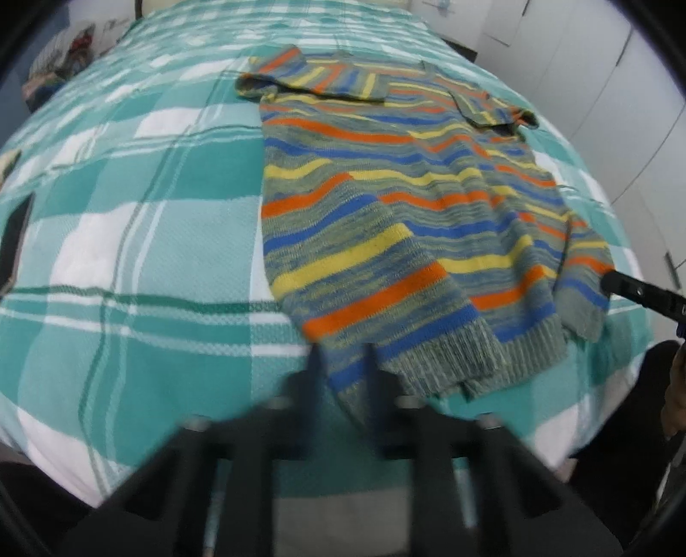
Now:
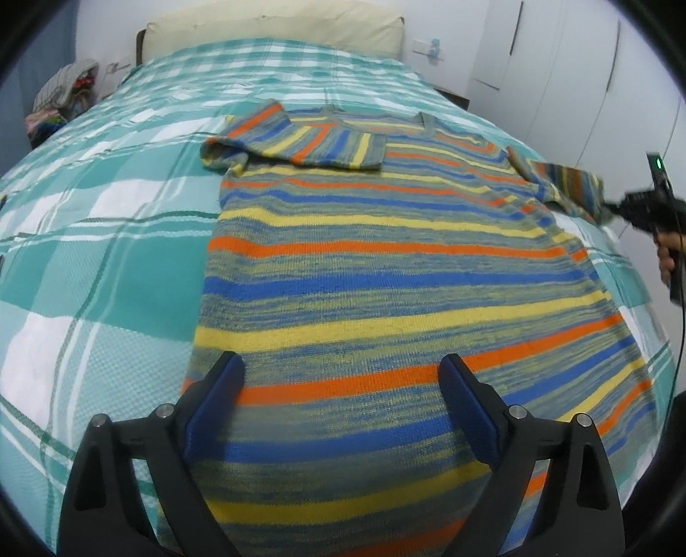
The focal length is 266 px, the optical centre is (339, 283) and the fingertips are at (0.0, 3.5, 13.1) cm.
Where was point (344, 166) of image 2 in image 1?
[355, 97]
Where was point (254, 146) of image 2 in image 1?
[283, 80]
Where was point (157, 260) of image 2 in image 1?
[214, 157]
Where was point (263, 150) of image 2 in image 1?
[290, 83]
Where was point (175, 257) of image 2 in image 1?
[229, 154]
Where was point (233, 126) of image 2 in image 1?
[260, 65]
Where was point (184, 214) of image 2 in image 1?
[231, 127]
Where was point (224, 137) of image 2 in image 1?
[256, 73]
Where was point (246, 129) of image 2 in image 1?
[272, 67]
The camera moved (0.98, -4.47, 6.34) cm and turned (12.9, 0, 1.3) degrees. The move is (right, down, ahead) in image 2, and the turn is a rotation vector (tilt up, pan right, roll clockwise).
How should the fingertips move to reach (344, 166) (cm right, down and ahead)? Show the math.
Same point in image 1: (355, 97)
Lens distortion: too large to triangulate
Estimated depth ≈ 23.1 cm
Right of the camera ≈ 0.5 cm
Down from the camera ≈ -10.9 cm
Offset = (right, down, depth) - fingertips = (0.5, -10.9, 23.1) - (0.0, 3.5, 13.1) = (0.5, -14.4, 10.0) cm
Would closing now pinch that exact spot? no
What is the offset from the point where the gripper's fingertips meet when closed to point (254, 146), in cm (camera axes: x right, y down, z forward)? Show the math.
Same point in image 1: (283, 80)
Lens distortion: too large to triangulate
Estimated depth ≈ 21.9 cm
Right of the camera ≈ -8.1 cm
Down from the camera ≈ -13.0 cm
Offset = (right, down, depth) - fingertips = (-8.1, -13.0, 21.9) - (0.0, 3.5, 13.1) = (-8.1, -16.5, 8.8) cm
Would closing now pinch that exact spot? no
